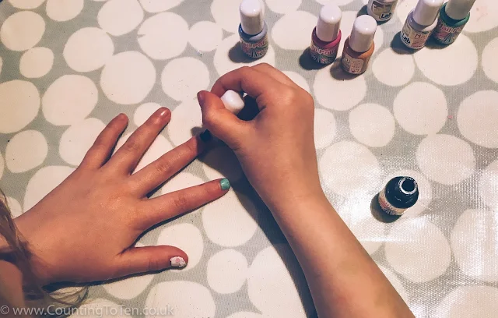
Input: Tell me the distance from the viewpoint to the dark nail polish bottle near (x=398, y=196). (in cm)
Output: That's 41.4 cm.
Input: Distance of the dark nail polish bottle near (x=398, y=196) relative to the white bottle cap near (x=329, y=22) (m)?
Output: It comes to 0.129 m.
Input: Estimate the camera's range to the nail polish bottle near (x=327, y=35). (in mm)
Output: I'd estimate 444 mm.
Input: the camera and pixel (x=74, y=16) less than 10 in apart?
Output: No.
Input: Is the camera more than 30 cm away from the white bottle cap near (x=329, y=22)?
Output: Yes.
